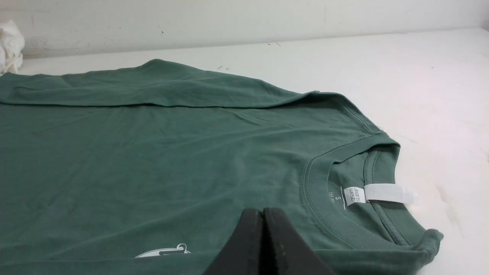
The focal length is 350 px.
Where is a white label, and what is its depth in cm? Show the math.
Position in the image: (353, 192)
Endpoints: (345, 197), (364, 193)
Span in pixels = √((364 − 345)² + (197 − 193)²) = 19 px
True span ≈ 1.7 cm
Distance = focal length × true span / span in pixels = 350 × 1.7 / 19 = 31.3 cm
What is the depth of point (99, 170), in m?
0.374
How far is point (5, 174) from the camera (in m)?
0.372
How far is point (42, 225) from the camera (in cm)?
31.3
